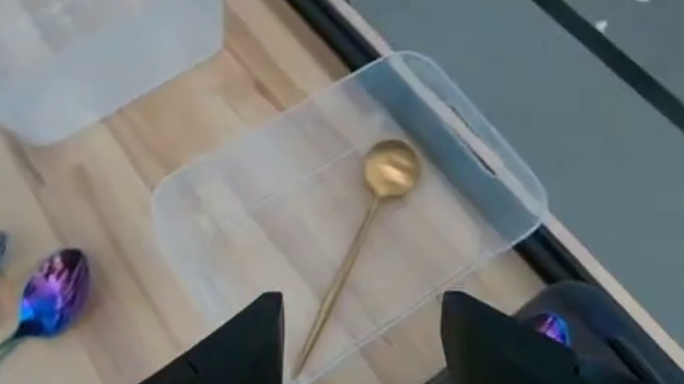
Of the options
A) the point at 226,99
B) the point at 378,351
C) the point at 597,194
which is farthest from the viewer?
the point at 597,194

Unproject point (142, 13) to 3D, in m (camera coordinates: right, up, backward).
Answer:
(-0.132, 0.117, -0.341)

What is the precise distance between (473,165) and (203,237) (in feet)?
0.620

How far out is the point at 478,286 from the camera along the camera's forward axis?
0.349m

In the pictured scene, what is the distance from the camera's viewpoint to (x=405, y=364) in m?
0.327

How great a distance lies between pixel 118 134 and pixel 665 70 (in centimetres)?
154.1

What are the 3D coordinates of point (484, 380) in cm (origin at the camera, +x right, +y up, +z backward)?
(2.4, -3.2, -8.6)

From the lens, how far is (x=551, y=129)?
137.1 centimetres

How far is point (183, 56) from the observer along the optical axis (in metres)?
0.398

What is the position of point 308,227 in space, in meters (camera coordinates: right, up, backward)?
(-0.024, -0.025, -0.362)

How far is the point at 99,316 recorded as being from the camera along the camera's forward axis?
0.331m

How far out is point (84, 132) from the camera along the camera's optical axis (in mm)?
387

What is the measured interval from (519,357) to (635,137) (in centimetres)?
150.4

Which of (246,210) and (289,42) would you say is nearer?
(246,210)

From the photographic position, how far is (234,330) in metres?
0.082

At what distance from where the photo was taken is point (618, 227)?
127.5cm

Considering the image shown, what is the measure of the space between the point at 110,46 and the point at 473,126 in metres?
0.245

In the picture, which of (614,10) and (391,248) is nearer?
(391,248)

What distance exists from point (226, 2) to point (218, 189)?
0.567 feet

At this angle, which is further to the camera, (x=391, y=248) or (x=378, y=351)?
(x=391, y=248)

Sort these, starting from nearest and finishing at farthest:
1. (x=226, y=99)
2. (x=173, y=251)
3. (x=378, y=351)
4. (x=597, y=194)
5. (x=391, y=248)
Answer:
(x=173, y=251) → (x=378, y=351) → (x=391, y=248) → (x=226, y=99) → (x=597, y=194)

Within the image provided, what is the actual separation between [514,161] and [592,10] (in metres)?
1.474

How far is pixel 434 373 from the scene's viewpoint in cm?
32.6
